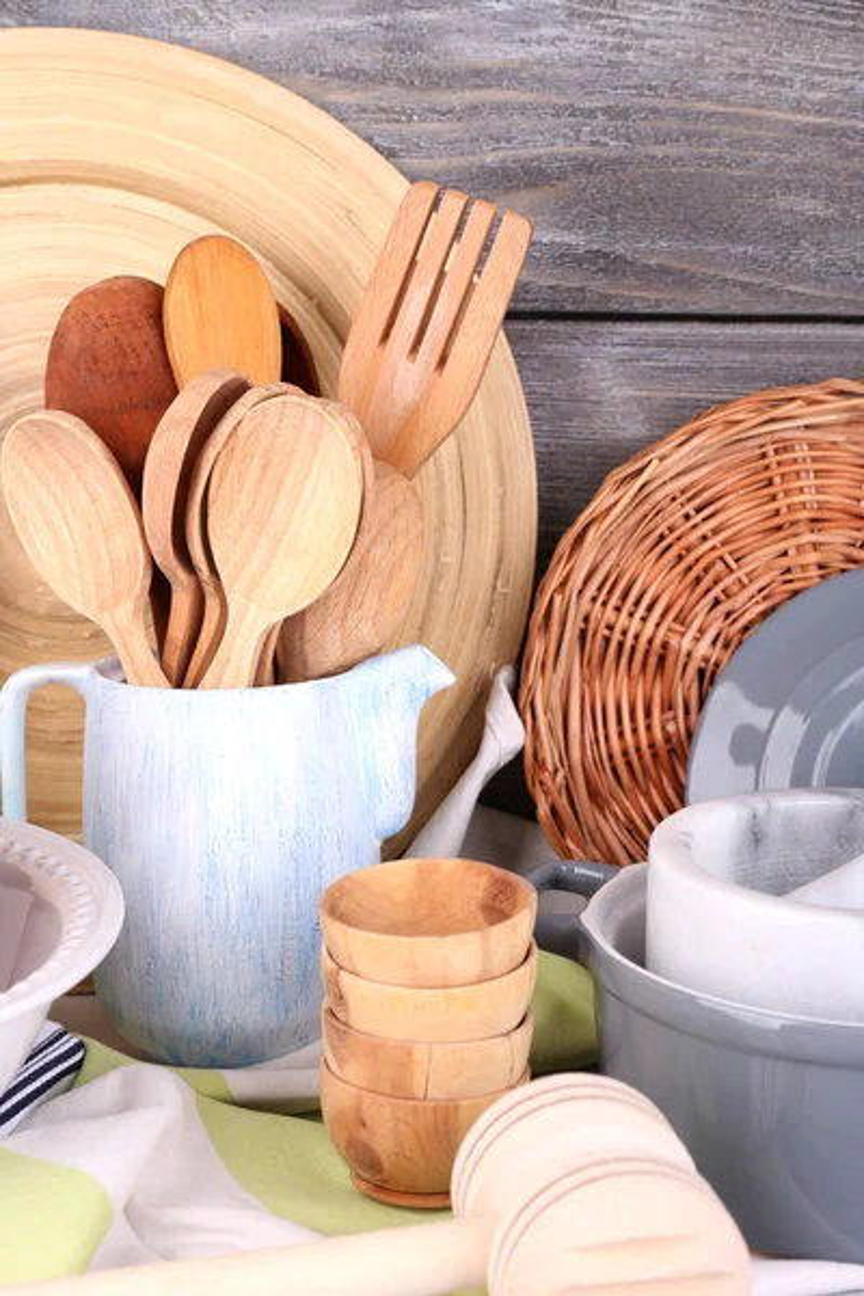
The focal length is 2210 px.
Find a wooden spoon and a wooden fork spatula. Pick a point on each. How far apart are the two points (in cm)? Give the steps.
Wooden spoon: pixel (115, 379), depth ≈ 85.2 cm
Wooden fork spatula: pixel (428, 322), depth ≈ 89.8 cm
Gap in the image plane ≈ 12.4 cm
Depth gap = 89.8 − 85.2 = 4.6 cm
Total distance = √(gap in the image plane² + depth gap²) = √(12.4² + 4.6²) = 13.2 cm
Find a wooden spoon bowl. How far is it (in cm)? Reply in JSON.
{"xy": [279, 521], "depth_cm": 78.3}
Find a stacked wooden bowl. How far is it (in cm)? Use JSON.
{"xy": [422, 1016], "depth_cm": 70.0}
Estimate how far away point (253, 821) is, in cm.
80.3
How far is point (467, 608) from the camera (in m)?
1.033
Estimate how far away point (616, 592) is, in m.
0.972
